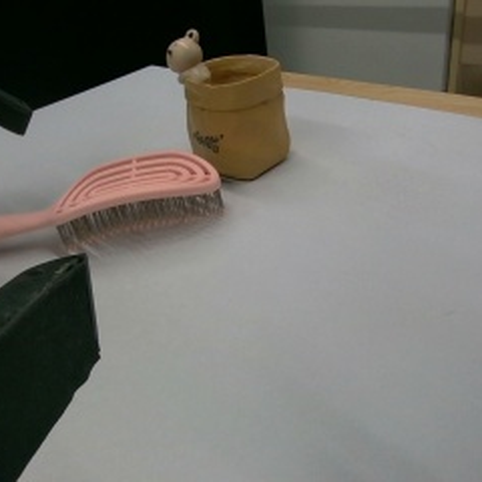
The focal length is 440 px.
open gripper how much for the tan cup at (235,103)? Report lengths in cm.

8 cm

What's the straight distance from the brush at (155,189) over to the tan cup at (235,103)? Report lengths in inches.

3 in

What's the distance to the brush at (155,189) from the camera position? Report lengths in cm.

28 cm

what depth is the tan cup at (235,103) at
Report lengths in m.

0.31 m

